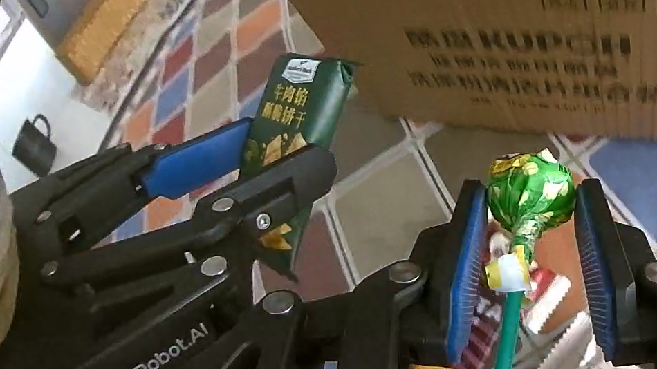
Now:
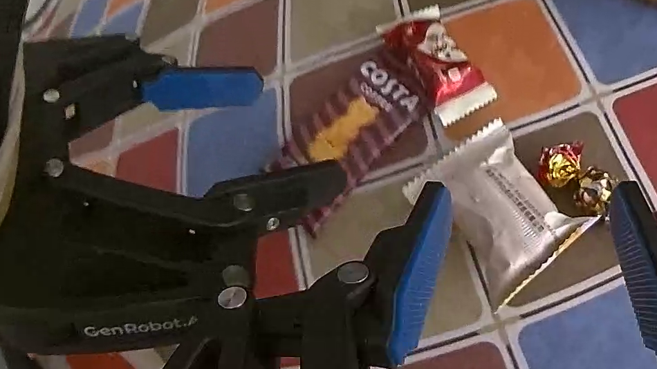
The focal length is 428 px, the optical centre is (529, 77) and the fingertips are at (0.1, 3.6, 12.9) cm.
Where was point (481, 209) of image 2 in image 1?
out of view
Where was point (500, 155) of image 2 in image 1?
[592, 348]
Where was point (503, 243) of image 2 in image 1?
out of view
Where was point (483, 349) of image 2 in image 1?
out of view
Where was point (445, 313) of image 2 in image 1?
out of view
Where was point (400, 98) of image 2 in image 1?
[485, 310]
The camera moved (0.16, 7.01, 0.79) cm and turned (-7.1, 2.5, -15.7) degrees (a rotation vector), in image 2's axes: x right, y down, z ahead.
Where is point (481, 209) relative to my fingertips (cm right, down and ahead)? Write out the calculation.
Match in image 1: out of view, so can't triangulate
Depth ≈ 14.4 cm
Right of the camera ≈ -1.7 cm
Down from the camera ≈ 4.7 cm
Offset = (right, down, depth) - fingertips = (-1.7, 4.7, 14.4) - (0.1, 3.6, 12.9) = (-1.8, 1.1, 1.5) cm
Between the fingers? maybe
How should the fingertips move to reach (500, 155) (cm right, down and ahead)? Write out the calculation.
Match in image 1: (592, 348)
Lens distortion: too large to triangulate
Depth ≈ 16.3 cm
Right of the camera = (x - centre x) × depth / focal length = (500 - 529) × 16.3 / 428 = -1.1 cm
Down from the camera = (y - centre y) × depth / focal length = (155 - 77) × 16.3 / 428 = 3.0 cm
Offset = (right, down, depth) - fingertips = (-1.1, 3.0, 16.3) - (0.1, 3.6, 12.9) = (-1.2, -0.6, 3.4) cm
Between the fingers? no
